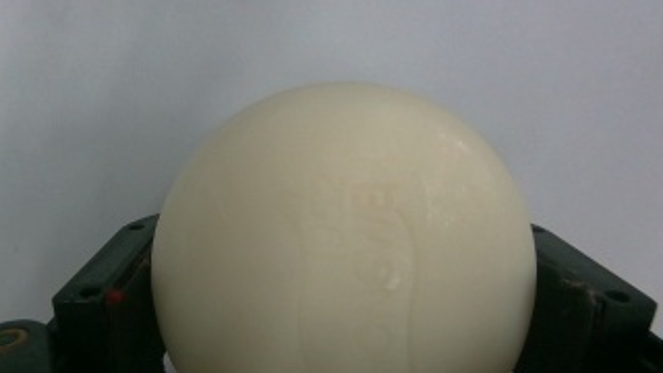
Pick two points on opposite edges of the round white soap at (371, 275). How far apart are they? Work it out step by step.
True span ≈ 6.5 cm
Endpoints: (154, 275), (533, 275)
Span in the image = 533 - 154 = 379 px
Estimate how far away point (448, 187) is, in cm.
6.9
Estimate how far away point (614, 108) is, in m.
0.122
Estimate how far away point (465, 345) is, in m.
0.070
